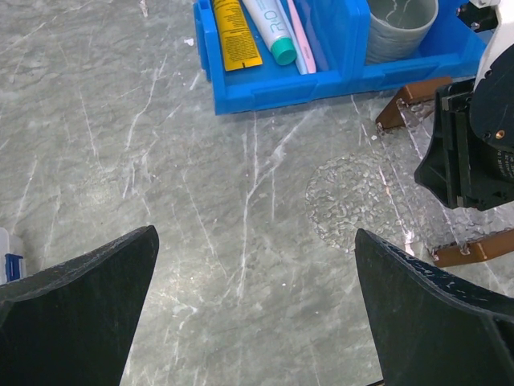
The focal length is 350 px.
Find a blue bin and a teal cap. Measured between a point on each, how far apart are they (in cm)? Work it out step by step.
Blue bin: pixel (268, 86), depth ≈ 36.4 cm
Teal cap: pixel (283, 48), depth ≈ 41.0 cm
Gap across the image ≈ 6.2 cm
Depth gap = 41.0 - 36.4 = 4.6 cm
Total distance = sqrt(gap across the image^2 + depth gap^2) = sqrt(6.2^2 + 4.6^2) = 7.7 cm
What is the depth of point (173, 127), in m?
0.399
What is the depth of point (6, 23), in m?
0.411
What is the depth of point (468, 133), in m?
0.248
